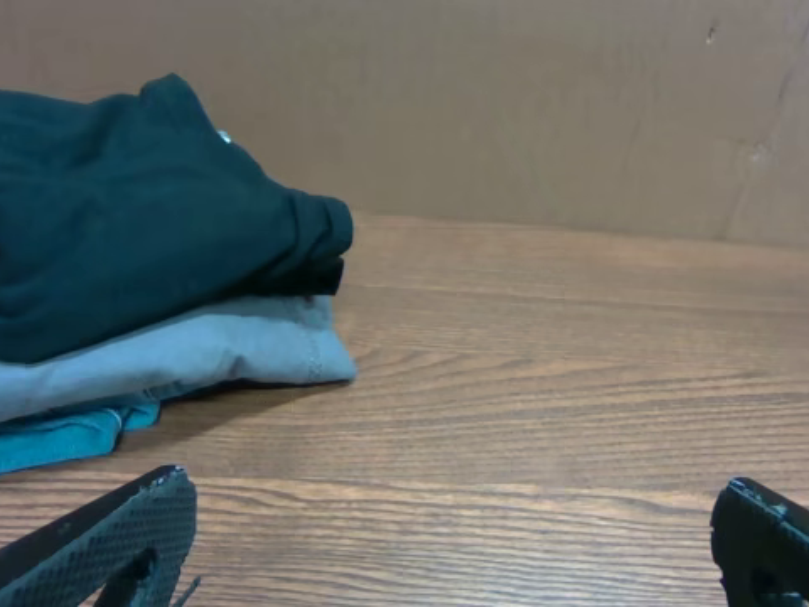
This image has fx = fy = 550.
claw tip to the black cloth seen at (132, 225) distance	26 cm.
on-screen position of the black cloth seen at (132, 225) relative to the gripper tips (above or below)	Above.
